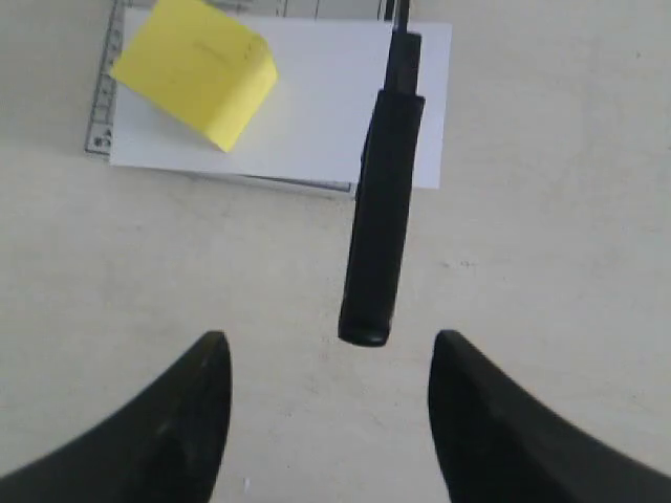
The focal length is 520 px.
[request] Please say whether the paper at (192,60) lies to the right of the robot's hand. Answer in JSON.
[reply] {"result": false}
[request] how much further does the gripper need to advance to be level with the paper at (192,60)
Give it in centimetres. Answer in JSON.
[reply] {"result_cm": 18.2}
[request] Quick one: in the hand's frame, is the paper at (192,60) up or down from the tool line, and how far (centimetres)? Answer in JSON. Positive means up.
[reply] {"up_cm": 6.0}
